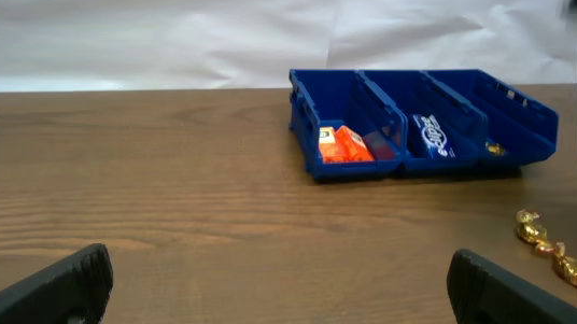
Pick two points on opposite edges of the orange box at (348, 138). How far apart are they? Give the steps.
True span ≈ 5.2 cm
Edge pixels: (341, 126), (363, 161)
Span in pixels = √((363 − 341)² + (161 − 126)²) = 41 px
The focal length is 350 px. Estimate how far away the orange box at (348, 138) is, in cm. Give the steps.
Distance = focal length × true span ÷ span in pixels = 350 × 5.2 ÷ 41 = 44.4 cm
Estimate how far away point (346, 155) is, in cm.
40.6
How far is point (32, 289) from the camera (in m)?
0.072
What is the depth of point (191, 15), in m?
0.538
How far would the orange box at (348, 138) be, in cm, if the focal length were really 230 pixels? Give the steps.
Distance = focal length × true span ÷ span in pixels = 230 × 5.2 ÷ 41 = 29.2 cm
